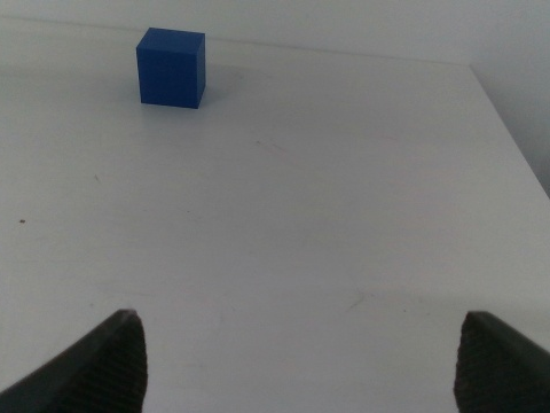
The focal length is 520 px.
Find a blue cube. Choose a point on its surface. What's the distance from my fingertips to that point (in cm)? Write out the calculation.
Where the fingertips would meet: pixel (301, 349), depth: about 11.9 cm
Blue cube: pixel (170, 67), depth: about 44.7 cm
Ahead = object depth - fingertip depth = 44.7 - 11.9 = 32.8 cm
Right of the fingertips: about -9.3 cm
Down from the fingertips: about -15.4 cm
Straight-line distance = sqrt(ahead^2 + right^2 + down^2) = sqrt(32.8^2 + (-9.3)^2 + (-15.4)^2) = 37.4 cm
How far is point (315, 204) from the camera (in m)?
0.38
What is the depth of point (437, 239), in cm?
36.2
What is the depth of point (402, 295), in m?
0.32
